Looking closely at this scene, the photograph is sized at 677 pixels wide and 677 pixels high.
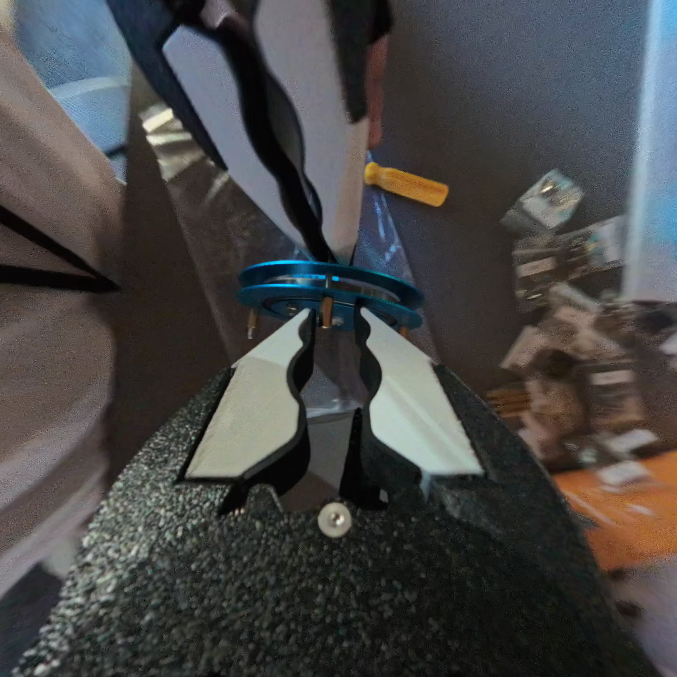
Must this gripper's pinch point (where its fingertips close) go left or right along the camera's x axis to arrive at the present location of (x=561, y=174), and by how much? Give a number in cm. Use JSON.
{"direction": "right", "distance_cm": 18.9}

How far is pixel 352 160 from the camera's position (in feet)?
0.344

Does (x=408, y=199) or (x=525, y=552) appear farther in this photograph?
(x=408, y=199)

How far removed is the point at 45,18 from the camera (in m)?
1.003

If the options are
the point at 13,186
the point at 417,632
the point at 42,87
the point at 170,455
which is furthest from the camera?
the point at 42,87

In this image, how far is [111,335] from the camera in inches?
9.98

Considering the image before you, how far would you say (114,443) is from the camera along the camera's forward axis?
0.259 meters

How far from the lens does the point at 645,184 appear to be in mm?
235

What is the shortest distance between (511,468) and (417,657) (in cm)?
4.1

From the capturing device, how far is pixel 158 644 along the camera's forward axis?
38mm

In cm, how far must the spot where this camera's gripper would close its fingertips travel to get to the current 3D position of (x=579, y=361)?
23.0

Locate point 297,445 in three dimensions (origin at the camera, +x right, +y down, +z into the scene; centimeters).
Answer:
(-1.0, 2.6, 6.9)

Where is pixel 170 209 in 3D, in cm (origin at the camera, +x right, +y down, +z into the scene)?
(-14.9, -11.5, 25.2)

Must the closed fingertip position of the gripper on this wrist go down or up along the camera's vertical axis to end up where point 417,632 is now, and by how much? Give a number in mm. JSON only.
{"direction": "down", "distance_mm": 56}

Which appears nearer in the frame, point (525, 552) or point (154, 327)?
point (525, 552)

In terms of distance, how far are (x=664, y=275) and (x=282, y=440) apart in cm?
34.2

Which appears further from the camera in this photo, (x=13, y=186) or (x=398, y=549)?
(x=13, y=186)

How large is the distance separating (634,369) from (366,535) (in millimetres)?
321

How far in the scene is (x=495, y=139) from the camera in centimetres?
24.0

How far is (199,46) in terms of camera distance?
3.74 inches

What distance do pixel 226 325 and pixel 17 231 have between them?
0.472 feet

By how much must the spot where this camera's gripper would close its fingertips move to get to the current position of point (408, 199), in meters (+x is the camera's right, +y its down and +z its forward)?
(0.061, -0.105, 0.093)

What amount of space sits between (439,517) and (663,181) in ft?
1.141

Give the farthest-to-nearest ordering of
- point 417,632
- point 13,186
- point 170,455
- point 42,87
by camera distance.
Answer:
point 42,87 → point 13,186 → point 170,455 → point 417,632

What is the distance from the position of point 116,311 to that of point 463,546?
31.0 cm

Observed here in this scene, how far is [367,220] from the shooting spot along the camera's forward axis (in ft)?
0.812

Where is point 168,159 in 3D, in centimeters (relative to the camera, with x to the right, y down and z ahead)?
(-15.0, -15.8, 25.1)
